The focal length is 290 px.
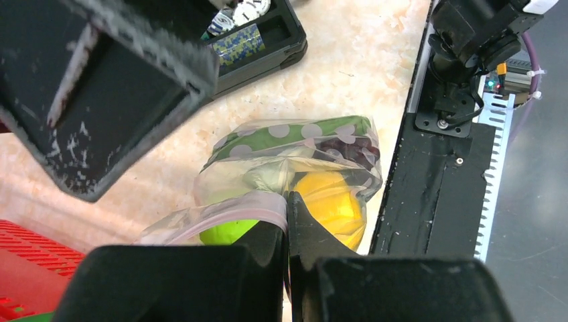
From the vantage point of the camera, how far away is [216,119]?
1.460 feet

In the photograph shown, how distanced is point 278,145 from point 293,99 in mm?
130

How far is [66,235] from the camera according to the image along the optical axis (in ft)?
1.450

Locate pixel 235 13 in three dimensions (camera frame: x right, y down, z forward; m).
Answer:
(-0.079, -0.218, 0.425)

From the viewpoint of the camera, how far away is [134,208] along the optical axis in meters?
0.434

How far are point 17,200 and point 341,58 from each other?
0.569 m

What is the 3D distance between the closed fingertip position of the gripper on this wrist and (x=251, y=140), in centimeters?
20.0

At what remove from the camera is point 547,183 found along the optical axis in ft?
1.160

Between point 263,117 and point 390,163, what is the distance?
0.192 meters

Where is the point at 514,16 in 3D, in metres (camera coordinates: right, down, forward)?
(0.199, -0.127, 0.252)

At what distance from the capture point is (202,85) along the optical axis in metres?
0.063

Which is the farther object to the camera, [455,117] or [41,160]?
[455,117]

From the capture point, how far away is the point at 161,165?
443mm

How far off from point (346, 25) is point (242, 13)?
159mm

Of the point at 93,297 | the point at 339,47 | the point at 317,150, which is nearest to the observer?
the point at 93,297

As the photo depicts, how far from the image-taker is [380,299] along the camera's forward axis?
30 millimetres

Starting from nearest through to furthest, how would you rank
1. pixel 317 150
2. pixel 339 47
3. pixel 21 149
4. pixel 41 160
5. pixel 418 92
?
1. pixel 41 160
2. pixel 317 150
3. pixel 418 92
4. pixel 339 47
5. pixel 21 149

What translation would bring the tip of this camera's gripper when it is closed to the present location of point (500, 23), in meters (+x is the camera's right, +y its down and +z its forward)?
(0.192, -0.144, 0.111)

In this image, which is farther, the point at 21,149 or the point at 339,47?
the point at 21,149

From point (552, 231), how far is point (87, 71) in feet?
1.528

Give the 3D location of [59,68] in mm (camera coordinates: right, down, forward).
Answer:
(-56, -22, 69)

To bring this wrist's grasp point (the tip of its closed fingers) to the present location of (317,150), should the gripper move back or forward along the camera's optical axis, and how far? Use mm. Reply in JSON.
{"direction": "forward", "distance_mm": 155}

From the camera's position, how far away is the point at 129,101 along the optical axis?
0.247ft

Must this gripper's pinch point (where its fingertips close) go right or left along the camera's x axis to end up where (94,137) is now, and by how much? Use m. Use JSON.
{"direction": "left", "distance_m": 0.056}

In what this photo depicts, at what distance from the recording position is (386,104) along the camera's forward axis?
1.345ft

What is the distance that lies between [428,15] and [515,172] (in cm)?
25.4

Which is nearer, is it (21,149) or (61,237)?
(61,237)
